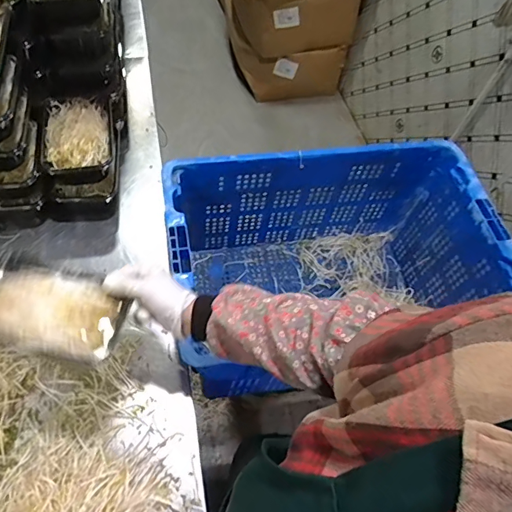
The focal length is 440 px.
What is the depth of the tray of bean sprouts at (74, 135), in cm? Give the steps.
Edges: (77, 97), (77, 184)
True span ≈ 16.0 cm
Apparent span = 184 - 97 = 87 px
Depth = focal length * true span / apparent span = 440 * 16.0 / 87 = 80.9 cm
